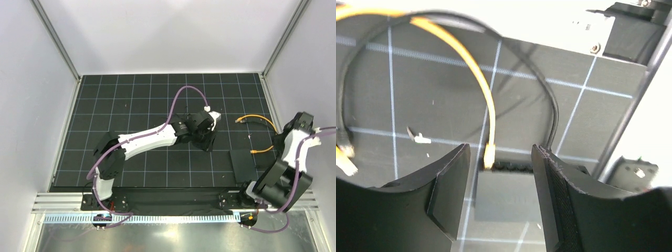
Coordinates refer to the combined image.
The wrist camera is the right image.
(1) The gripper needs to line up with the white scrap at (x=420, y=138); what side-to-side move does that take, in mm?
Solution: That's 105 mm left.
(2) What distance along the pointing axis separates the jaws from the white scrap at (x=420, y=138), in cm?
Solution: 7.3 cm more.
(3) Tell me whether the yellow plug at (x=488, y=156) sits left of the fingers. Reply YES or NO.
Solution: YES
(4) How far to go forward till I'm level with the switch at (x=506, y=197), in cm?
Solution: Something like 2.7 cm.
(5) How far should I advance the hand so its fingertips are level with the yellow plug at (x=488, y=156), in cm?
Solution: 5.6 cm along the approach axis.
